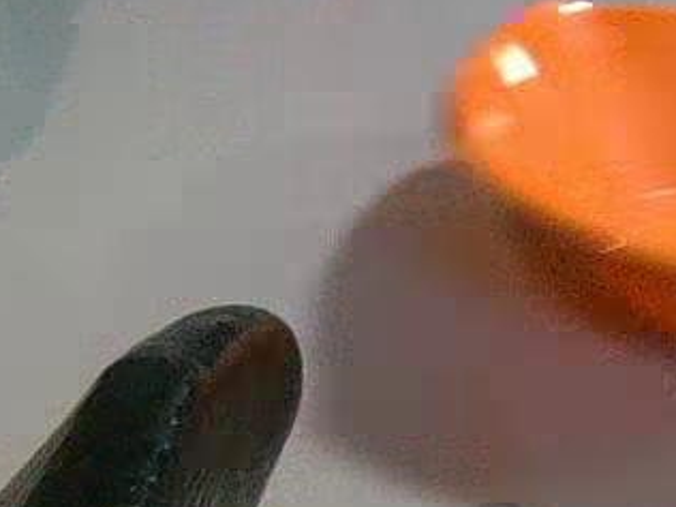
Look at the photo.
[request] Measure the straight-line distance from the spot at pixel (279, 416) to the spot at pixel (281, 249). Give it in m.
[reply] 0.164m
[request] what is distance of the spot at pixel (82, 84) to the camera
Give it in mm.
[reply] 398mm
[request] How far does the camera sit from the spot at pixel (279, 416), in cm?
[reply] 10.8cm
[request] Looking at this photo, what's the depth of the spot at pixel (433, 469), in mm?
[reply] 189mm
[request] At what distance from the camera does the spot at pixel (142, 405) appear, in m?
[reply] 0.075m
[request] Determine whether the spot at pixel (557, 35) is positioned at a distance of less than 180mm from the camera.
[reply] no
